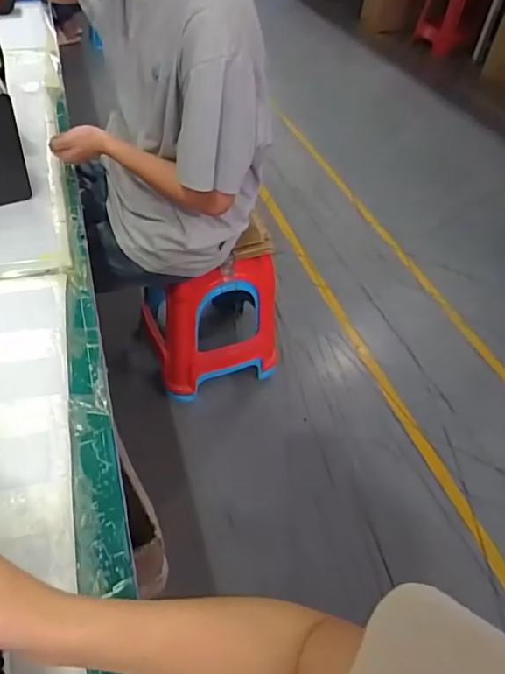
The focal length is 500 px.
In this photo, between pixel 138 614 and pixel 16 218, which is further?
pixel 16 218

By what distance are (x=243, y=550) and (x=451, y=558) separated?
0.474m

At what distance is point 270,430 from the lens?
1.471 m

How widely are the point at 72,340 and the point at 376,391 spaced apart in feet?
3.616

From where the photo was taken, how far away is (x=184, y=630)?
34.9cm

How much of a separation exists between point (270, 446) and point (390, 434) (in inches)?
13.28

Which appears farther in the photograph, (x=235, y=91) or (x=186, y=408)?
(x=186, y=408)

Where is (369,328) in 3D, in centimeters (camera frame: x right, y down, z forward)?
(40.9, -2.8, 190.4)

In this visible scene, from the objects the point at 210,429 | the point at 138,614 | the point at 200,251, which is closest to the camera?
the point at 138,614

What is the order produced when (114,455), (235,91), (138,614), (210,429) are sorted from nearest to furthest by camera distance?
(138,614) < (114,455) < (235,91) < (210,429)

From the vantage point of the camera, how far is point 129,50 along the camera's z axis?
954 mm

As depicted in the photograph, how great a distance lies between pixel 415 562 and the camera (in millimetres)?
1229

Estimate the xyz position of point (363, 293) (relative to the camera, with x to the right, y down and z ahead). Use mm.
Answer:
(401, -161, 1970)

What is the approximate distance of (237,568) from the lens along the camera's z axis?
3.890 feet

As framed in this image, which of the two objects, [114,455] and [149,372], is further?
[149,372]

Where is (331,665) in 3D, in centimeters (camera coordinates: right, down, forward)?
(5.4, 24.1, 37.7)

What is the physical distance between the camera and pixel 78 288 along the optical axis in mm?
737

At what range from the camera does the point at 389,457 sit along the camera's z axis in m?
1.452

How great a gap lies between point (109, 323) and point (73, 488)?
117.5cm

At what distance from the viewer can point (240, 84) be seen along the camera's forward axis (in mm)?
791

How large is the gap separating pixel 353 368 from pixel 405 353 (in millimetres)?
206

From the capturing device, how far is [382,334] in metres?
1.843

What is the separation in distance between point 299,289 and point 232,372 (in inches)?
24.22
